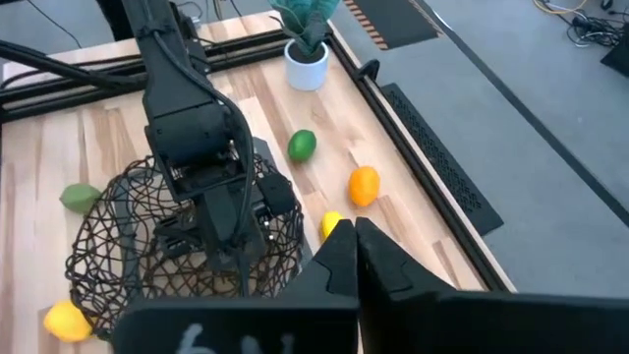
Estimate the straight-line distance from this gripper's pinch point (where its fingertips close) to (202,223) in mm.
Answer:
238

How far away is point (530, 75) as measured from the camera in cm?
209.6

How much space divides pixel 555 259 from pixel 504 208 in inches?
11.92

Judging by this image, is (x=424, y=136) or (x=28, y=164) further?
(x=424, y=136)

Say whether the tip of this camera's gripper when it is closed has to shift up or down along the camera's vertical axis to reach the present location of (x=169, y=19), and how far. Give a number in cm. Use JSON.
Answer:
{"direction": "up", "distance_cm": 17.3}

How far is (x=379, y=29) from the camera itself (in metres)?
2.23

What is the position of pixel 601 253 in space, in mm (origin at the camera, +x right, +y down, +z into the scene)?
(1342, 346, 1491)

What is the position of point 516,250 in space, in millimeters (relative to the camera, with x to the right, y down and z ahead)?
(915, 324, 1459)

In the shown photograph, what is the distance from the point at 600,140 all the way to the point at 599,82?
1.724ft

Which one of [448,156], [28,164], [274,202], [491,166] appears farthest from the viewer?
[491,166]

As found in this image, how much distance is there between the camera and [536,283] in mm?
1389

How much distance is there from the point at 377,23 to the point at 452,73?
2.151 ft

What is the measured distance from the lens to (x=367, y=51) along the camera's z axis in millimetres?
2099

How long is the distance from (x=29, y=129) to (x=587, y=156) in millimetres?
2388

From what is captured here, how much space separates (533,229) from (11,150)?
1888 millimetres

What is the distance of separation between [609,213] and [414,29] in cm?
161.4

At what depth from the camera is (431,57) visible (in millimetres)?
2120

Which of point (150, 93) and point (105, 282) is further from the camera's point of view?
point (105, 282)

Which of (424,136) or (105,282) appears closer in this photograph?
(105,282)

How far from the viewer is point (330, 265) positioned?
72 millimetres

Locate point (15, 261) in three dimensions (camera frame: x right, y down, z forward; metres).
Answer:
(-0.488, 0.131, 0.510)

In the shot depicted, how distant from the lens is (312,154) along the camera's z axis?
0.65 m

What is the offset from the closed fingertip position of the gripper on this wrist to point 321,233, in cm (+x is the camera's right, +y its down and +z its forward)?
(-0.3, 7.7, 45.7)

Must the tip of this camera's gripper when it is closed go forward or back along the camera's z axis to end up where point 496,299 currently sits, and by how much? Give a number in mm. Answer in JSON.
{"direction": "back", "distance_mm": 74}

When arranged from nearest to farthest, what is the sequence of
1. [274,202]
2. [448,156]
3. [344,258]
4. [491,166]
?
[344,258], [274,202], [448,156], [491,166]

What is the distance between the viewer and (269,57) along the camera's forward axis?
0.78 metres

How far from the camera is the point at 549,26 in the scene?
2387mm
